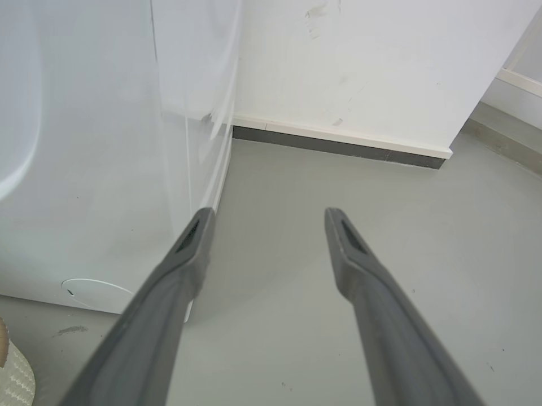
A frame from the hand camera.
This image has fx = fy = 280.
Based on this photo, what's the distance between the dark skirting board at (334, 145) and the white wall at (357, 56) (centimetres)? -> 26.0
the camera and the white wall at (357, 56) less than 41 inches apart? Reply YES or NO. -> YES
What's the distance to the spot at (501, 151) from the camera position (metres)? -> 1.098
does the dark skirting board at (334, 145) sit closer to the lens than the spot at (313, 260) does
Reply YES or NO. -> NO
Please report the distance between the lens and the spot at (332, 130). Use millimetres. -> 843
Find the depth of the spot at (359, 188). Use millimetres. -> 792
